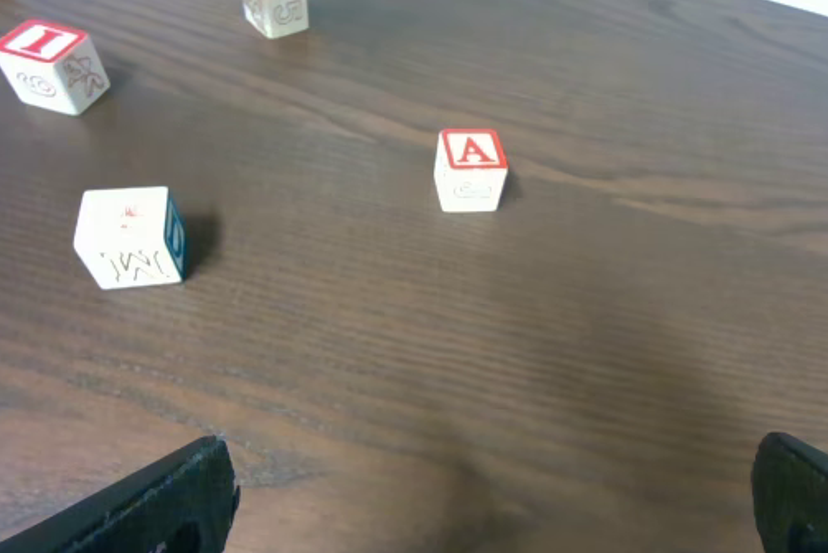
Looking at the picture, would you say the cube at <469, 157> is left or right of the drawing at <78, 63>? right
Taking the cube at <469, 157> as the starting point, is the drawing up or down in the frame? up
